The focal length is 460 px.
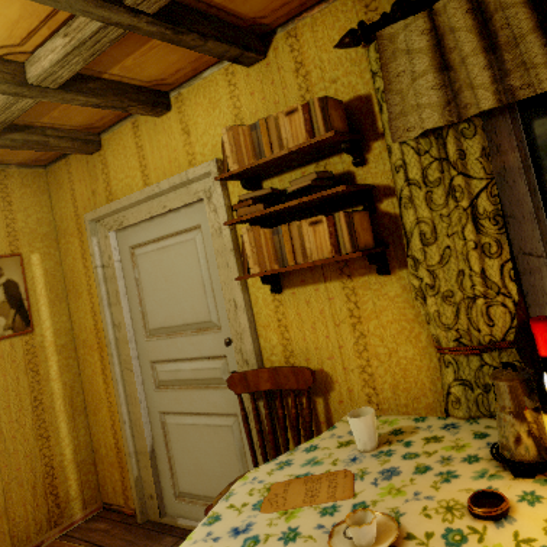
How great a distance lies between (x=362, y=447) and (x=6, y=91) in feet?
7.83

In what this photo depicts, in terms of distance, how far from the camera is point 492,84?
1.57m

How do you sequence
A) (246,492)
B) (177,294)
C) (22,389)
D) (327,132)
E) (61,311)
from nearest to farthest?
(246,492) → (327,132) → (177,294) → (22,389) → (61,311)

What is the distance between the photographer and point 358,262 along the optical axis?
232 centimetres

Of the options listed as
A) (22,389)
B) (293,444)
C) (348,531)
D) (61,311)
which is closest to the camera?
(348,531)

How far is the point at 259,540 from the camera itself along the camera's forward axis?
1.50 metres

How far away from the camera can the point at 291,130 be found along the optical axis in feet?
7.10

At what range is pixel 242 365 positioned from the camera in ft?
9.69

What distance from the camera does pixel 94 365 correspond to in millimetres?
4038

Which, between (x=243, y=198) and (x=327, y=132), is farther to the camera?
(x=243, y=198)

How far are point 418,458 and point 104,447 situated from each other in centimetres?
310

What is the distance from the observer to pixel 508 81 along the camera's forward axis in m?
1.54

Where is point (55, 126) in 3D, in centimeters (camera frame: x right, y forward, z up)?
(-151, 329, 105)

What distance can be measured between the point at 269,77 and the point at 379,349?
5.17 feet

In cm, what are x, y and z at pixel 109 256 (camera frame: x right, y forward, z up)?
(-124, 371, 16)

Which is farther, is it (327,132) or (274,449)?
(274,449)

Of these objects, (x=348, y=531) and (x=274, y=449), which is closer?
(x=348, y=531)

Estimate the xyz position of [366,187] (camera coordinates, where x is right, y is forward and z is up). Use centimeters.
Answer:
(45, 212, 41)

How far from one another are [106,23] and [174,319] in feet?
6.60

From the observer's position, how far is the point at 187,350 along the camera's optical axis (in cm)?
335

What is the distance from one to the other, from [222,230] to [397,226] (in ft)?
3.84

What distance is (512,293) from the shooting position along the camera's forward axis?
175 cm

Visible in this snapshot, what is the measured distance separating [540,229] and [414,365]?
0.85 meters
